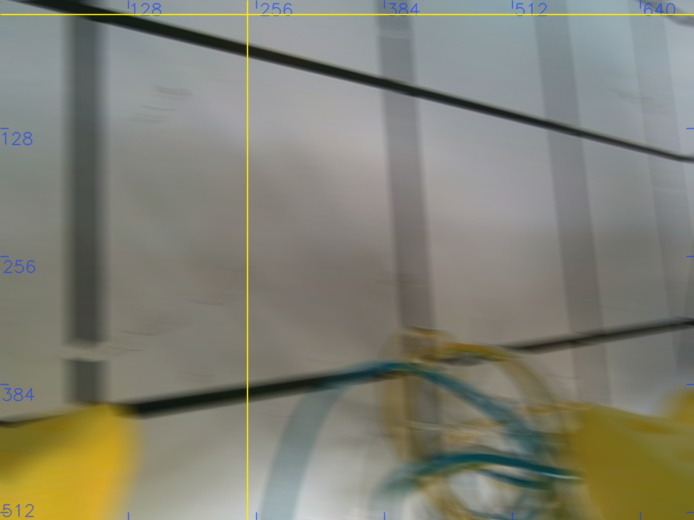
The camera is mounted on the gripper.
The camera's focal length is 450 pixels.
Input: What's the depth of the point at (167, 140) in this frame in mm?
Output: It's 118 millimeters away.
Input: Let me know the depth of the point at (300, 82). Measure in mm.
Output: Looks like 141 millimeters.
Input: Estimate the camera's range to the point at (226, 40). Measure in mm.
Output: 130 millimeters.
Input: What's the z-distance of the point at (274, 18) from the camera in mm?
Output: 139 millimeters from the camera.
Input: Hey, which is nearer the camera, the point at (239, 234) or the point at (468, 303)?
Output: The point at (239, 234), by the look of it.
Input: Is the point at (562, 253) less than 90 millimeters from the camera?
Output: No.
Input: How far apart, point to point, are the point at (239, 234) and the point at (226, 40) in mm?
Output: approx 58 millimeters
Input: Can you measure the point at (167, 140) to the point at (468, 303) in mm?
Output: 117 millimeters or so.
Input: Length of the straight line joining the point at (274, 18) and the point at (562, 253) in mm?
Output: Estimated: 154 millimeters.
